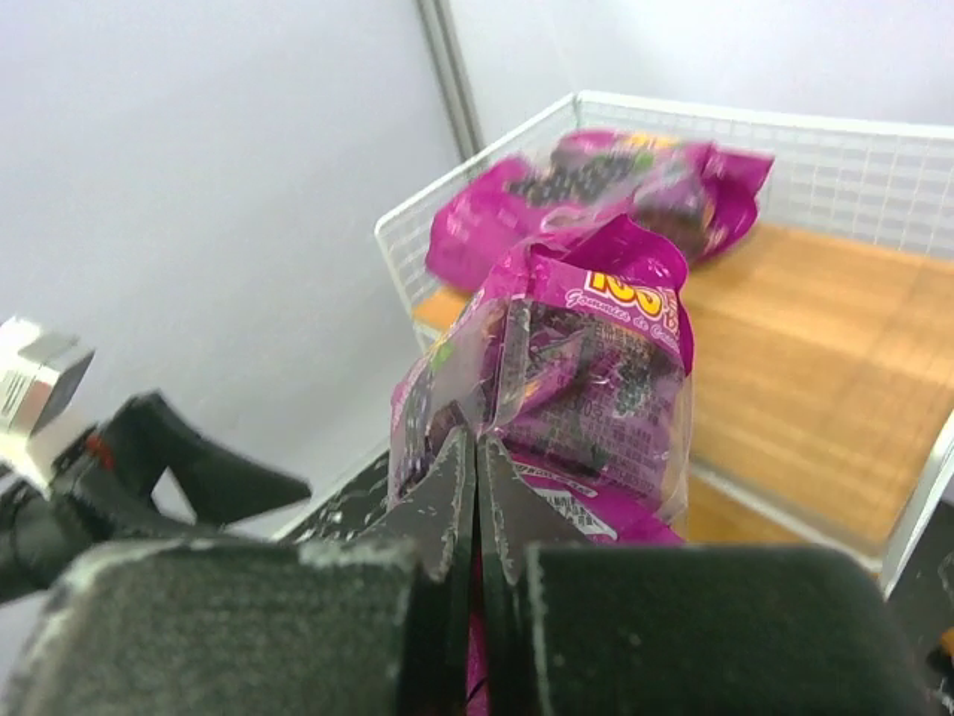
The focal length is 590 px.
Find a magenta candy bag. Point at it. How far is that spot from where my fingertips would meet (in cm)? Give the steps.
Where the fingertips would meet: pixel (476, 440), depth ≈ 14.9 cm
Magenta candy bag: pixel (690, 193), depth ≈ 32.2 cm
Forward = object depth - fingertip depth = 32.2 - 14.9 = 17.3 cm
Right of the fingertips ≈ 11.7 cm
Down from the fingertips ≈ -11.4 cm
Distance = √(forward² + right² + down²) = √(17.3² + 11.7² + (-11.4)²) = 23.8 cm
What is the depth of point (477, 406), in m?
0.153
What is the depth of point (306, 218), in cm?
73.0
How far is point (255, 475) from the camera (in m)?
0.382
